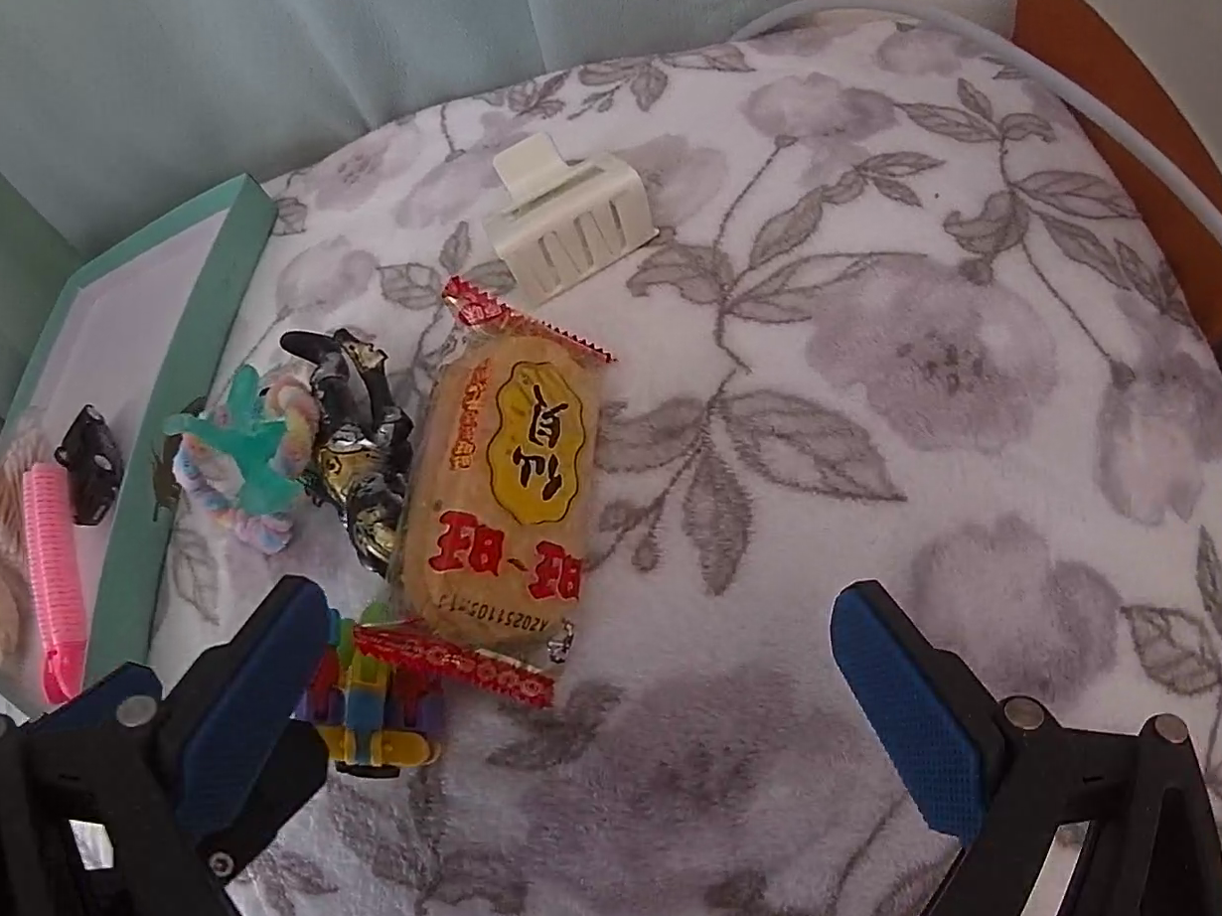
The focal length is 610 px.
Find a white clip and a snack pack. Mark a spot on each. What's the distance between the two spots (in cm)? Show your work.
White clip: at (571, 221), depth ≈ 18.2 cm
Snack pack: at (500, 490), depth ≈ 13.8 cm
Offset in the image plane ≈ 7.8 cm
Depth offset = 18.2 - 13.8 = 4.4 cm
Total distance = sqrt(offset in the image plane^2 + depth offset^2) = sqrt(7.8^2 + 4.4^2) = 9.0 cm
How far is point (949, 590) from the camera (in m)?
0.121
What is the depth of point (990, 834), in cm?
4.2
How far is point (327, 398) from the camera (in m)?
0.182
